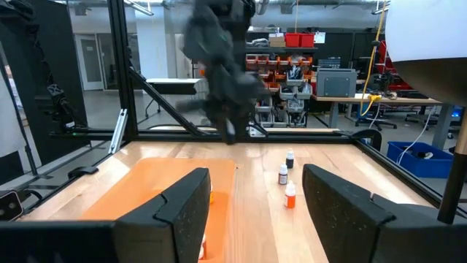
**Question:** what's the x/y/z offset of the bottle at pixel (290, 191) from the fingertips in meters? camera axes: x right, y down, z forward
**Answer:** (0.091, 0.088, 0.319)

